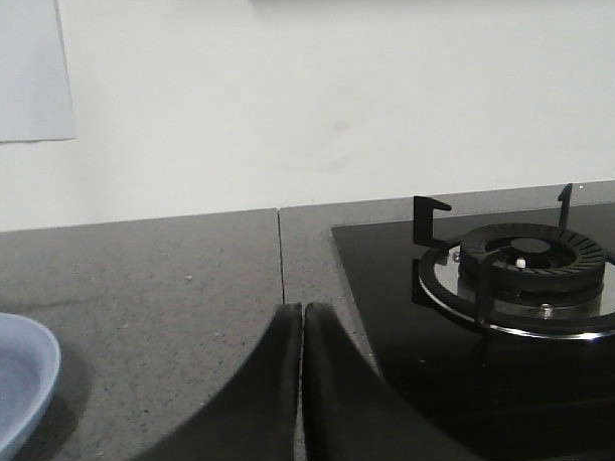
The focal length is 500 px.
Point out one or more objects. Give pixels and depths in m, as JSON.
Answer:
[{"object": "pan support", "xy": [521, 267], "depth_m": 0.404}]

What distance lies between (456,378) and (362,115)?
0.42 metres

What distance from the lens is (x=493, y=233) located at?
1.509 ft

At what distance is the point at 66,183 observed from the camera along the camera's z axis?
0.64m

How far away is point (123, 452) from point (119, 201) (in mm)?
447

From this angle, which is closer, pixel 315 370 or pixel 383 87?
pixel 315 370

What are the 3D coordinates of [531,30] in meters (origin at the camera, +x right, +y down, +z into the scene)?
(0.288, -0.257, 0.637)

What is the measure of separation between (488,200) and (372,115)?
0.19 metres

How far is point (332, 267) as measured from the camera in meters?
0.48

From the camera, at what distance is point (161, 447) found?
0.06 meters

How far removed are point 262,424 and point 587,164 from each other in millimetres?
775

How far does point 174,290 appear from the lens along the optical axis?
443 mm

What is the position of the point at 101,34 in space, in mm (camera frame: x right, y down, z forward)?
(-243, -232, 583)

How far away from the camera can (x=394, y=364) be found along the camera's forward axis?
331 millimetres

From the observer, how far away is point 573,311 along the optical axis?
0.37 m

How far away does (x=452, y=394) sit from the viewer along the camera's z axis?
0.30 meters

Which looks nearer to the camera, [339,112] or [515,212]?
[515,212]

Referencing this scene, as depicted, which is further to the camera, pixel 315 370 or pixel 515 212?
pixel 515 212
